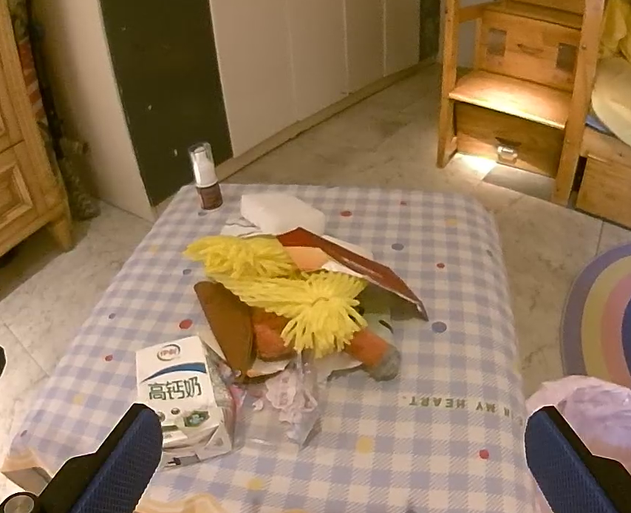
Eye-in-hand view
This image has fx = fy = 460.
> Determine the distance from the spot at (468, 10) to the spot at (587, 291). Measure in metres. Return JSON.
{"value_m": 1.04}
> Quick one: the spot at (26, 368) or the spot at (468, 10), which is farther out from the camera? Return JSON.
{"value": "spot at (468, 10)"}
> Which one's nearer, the spot at (224, 364) or the spot at (572, 203)? Return JSON.
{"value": "spot at (224, 364)"}
